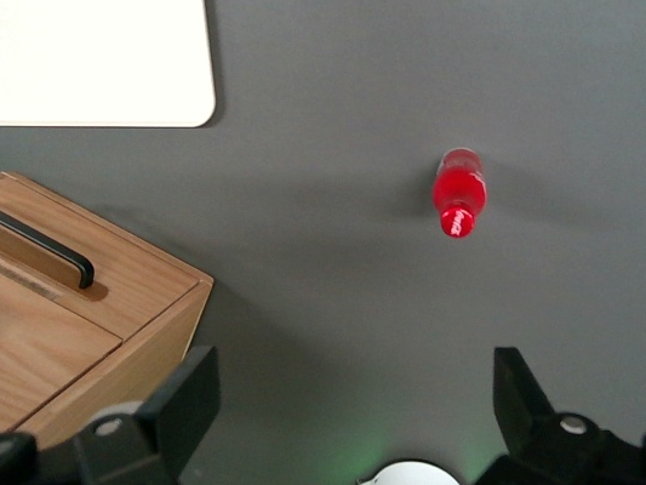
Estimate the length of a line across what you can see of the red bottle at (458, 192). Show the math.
Physical span ≈ 4.8 cm
Endpoints: (433, 192), (485, 192)
Apparent span = 485 - 433 = 52 px
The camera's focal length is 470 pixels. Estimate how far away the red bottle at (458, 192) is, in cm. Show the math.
Depth = focal length · physical span / apparent span = 470 · 4.8 / 52 = 43.4 cm
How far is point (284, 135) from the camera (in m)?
0.585
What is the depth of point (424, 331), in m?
0.632
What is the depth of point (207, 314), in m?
0.682
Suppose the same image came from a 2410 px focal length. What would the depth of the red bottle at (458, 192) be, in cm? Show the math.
Depth = focal length · physical span / apparent span = 2410 · 4.8 / 52 = 222.5 cm
